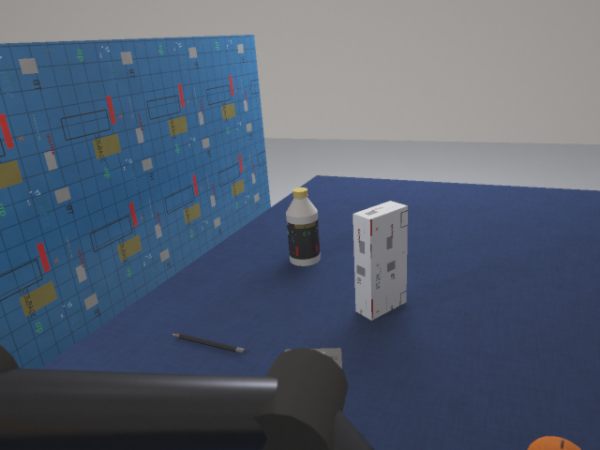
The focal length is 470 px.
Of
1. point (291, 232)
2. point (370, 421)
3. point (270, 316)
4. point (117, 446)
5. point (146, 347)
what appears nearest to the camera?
point (117, 446)

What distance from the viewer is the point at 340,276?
924mm

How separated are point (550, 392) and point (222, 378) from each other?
490mm

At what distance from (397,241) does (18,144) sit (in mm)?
704

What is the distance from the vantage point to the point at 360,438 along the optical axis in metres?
0.291

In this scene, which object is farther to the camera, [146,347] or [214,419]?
[146,347]

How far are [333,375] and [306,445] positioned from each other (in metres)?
0.052

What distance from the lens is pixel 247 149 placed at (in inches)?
62.07

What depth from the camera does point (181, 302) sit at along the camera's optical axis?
2.857 ft

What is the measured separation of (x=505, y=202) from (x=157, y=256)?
932 mm

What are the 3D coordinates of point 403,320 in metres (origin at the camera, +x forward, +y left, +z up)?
(0.766, -0.170, -0.156)

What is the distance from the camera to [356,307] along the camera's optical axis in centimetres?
79.4

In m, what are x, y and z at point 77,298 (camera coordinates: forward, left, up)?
(1.007, 0.480, -0.159)

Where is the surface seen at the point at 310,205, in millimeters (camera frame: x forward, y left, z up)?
(950, -22, 39)

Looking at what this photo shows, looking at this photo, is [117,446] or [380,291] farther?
[380,291]

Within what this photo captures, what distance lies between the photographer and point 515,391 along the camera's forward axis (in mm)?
599

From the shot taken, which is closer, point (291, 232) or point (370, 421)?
point (370, 421)

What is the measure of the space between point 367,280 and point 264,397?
1.580ft

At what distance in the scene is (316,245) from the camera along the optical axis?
97.3 cm

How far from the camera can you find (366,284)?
75.6 cm

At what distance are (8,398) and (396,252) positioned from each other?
1.996 feet

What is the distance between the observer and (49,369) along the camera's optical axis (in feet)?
0.870

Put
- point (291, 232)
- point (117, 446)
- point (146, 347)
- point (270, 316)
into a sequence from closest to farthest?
1. point (117, 446)
2. point (146, 347)
3. point (270, 316)
4. point (291, 232)
